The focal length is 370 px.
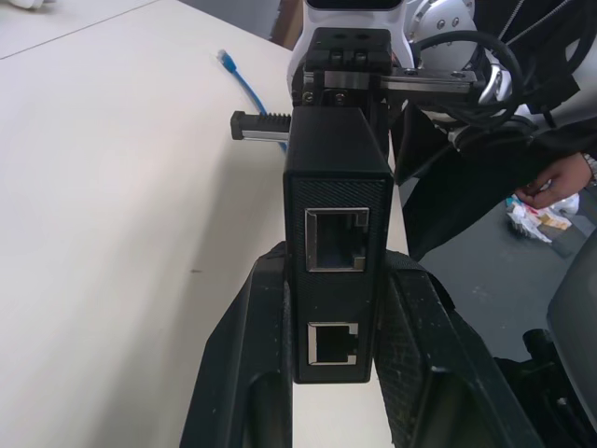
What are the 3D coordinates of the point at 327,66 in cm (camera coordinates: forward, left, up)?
(14.7, -1.2, 6.4)

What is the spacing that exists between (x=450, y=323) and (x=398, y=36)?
15.9 centimetres

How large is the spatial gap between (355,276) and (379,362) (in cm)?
2.2

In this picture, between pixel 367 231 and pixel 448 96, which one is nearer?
pixel 367 231

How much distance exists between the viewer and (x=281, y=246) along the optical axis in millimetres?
98

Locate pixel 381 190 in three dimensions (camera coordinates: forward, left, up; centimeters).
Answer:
(7.3, -1.7, 0.7)

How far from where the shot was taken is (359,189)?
7.3cm

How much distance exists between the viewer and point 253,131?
0.755ft

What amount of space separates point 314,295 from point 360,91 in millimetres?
102

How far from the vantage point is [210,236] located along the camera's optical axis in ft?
0.826

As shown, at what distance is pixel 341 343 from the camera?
85mm

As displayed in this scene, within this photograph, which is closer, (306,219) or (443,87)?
(306,219)

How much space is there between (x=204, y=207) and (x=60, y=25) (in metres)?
0.279

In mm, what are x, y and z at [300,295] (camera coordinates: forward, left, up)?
(80, -1, -15)

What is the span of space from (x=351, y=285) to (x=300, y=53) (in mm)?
146

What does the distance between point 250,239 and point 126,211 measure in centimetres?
8.4

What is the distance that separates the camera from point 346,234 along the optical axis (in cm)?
7.6

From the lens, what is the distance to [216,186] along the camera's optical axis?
291mm

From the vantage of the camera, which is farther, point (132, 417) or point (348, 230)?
point (132, 417)

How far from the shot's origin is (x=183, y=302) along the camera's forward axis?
20.9cm

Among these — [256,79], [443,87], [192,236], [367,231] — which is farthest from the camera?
[256,79]

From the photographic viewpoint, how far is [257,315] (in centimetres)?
6.7

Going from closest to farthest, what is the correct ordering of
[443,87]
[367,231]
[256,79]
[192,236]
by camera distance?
[367,231]
[443,87]
[192,236]
[256,79]
